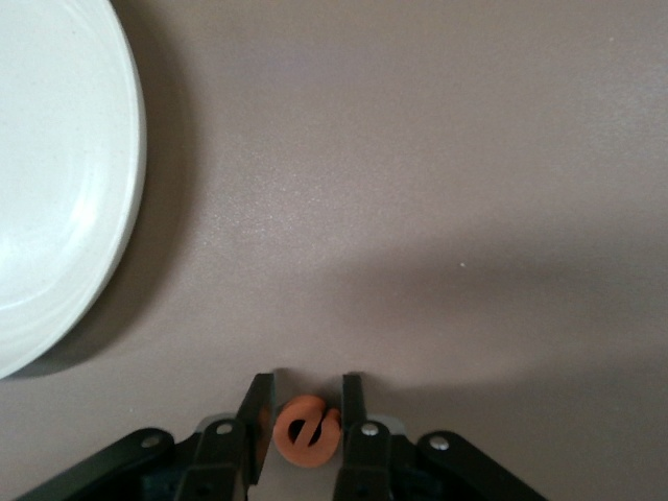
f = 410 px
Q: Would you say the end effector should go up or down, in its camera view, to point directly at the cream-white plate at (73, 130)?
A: Up
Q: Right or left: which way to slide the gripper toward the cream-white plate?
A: Left
